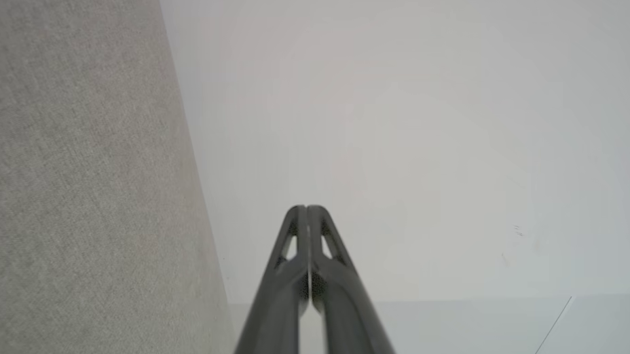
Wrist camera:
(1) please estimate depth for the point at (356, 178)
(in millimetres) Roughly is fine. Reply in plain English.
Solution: The depth at the point at (356, 178) is 636 mm.
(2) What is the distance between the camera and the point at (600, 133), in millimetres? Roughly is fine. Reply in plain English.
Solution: In camera coordinates, the point at (600, 133) has a depth of 530 mm.
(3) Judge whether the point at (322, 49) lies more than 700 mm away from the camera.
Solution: No.
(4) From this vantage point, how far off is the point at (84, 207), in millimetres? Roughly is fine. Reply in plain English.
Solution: The range from the camera to the point at (84, 207) is 197 mm.
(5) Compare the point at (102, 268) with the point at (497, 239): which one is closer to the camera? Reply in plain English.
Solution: When the point at (102, 268) and the point at (497, 239) are compared by distance to the camera, the closer is the point at (102, 268).
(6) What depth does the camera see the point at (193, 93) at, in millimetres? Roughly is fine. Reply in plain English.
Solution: The depth of the point at (193, 93) is 557 mm.
